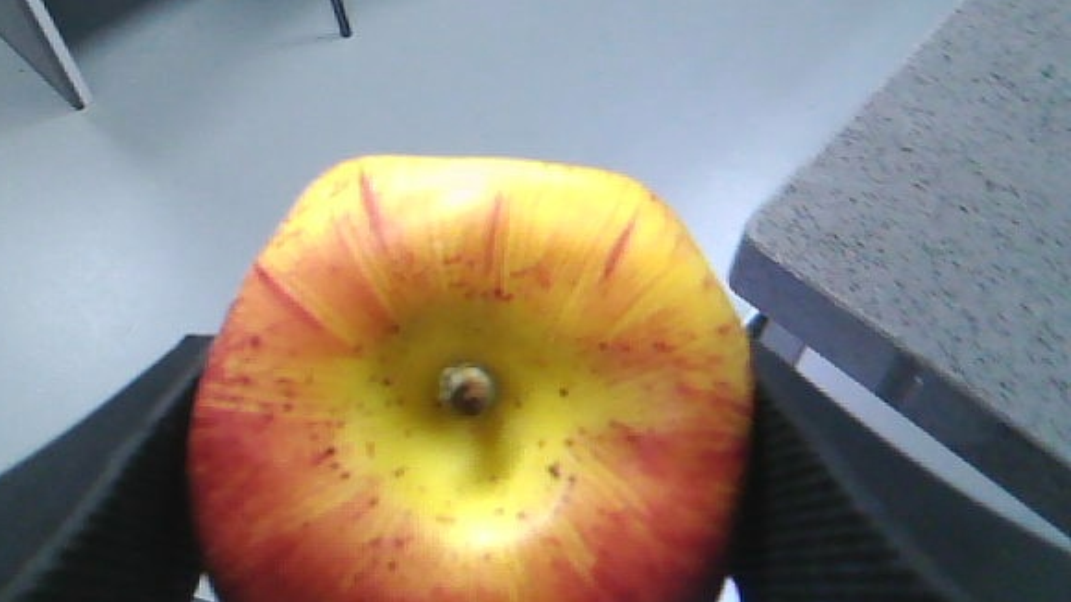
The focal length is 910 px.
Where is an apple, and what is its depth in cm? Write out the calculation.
Location: (469, 431)
Edges: (196, 402), (750, 402)
Span in the image = 750 - 196 = 554 px
True span ~ 5.9 cm
Depth = focal length * true span / span in the image = 910 * 5.9 / 554 = 9.7 cm
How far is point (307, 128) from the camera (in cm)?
155.4
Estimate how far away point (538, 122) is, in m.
1.550
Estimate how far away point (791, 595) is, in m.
0.087
